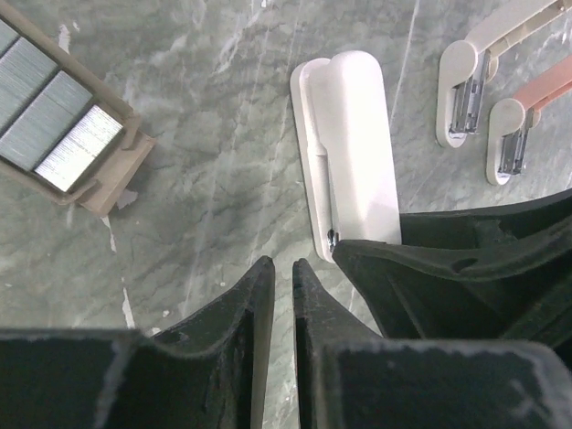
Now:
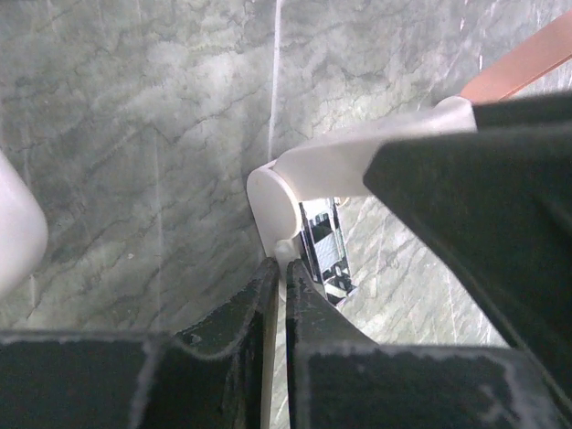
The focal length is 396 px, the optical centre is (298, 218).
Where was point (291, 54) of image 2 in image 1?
[415, 46]
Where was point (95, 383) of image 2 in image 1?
on the gripper
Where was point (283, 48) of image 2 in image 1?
[412, 41]
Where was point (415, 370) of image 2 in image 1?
on the gripper
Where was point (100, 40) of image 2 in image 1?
[336, 13]
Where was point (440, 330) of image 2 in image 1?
hidden
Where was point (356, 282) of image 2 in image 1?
hidden
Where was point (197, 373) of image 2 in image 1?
on the gripper
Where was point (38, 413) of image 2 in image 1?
on the gripper
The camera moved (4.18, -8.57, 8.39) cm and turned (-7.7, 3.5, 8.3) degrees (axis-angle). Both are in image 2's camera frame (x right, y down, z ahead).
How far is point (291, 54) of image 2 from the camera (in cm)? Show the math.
Match in image 1: (415, 46)
Lens distortion: small
Corrected for the turn = (415, 46) rotated by (7.7, -3.5, -8.3) degrees = (365, -33)
Shift in y = -33 − 54 = -87 px
Pixels from centre = -33 − 218 = -251 px
Depth = (focal length × move down − pixels from centre × move ahead) ÷ shift = (396 × (-8.57) − (-251) × 8.39) ÷ (-87) = (-3393.72 − (-2105.89)) ÷ (-87) = -1287.83 ÷ (-87) = 14.8 cm
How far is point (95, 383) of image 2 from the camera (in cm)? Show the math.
Match in image 1: it moves with the camera, so can't triangulate
Depth by eye ≈ 3.1 cm
